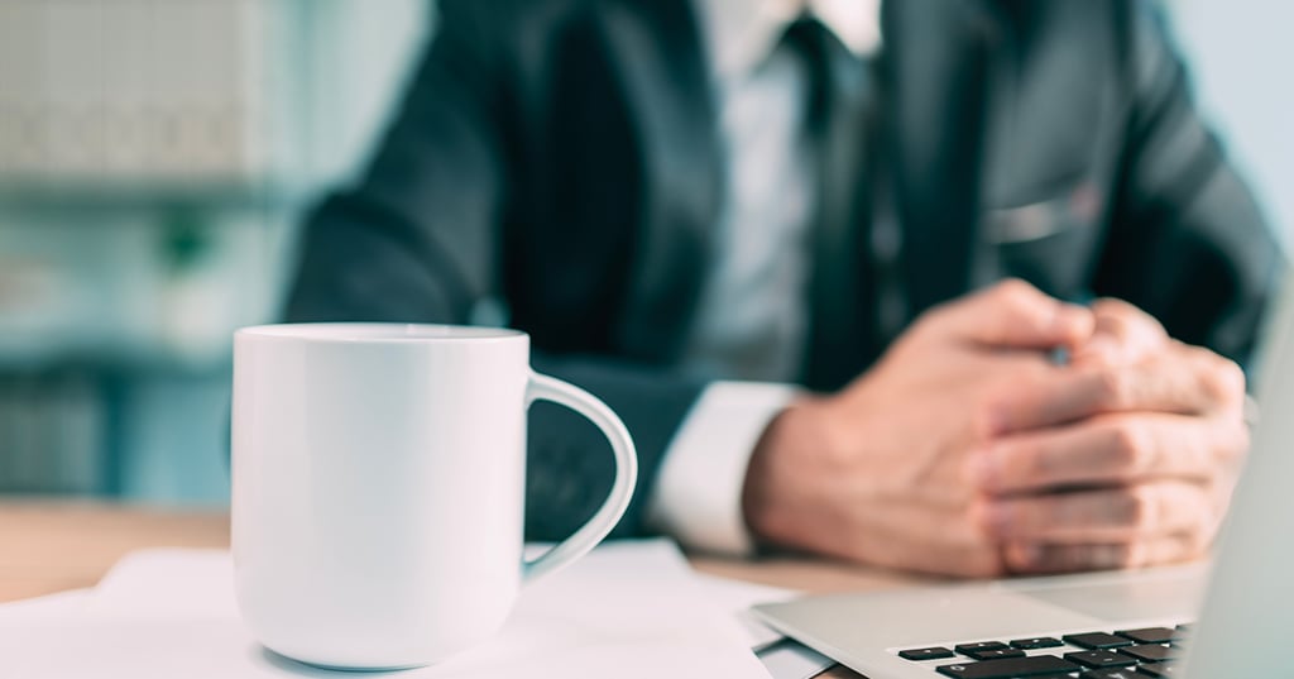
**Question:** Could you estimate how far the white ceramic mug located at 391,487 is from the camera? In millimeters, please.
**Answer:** about 422 mm

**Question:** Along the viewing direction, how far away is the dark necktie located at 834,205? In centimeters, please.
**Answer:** about 93.9 cm

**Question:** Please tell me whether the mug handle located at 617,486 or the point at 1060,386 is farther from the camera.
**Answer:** the point at 1060,386

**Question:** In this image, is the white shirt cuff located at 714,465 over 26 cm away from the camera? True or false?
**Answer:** true

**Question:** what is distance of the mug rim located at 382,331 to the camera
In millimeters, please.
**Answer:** about 480 mm

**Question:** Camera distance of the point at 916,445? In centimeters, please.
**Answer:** about 61.9 cm

